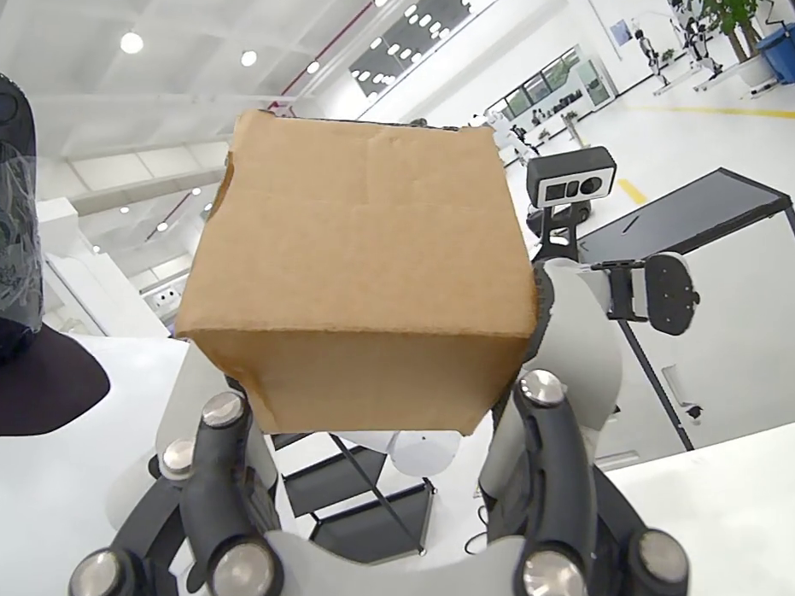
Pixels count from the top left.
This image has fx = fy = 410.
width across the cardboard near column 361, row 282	79 mm
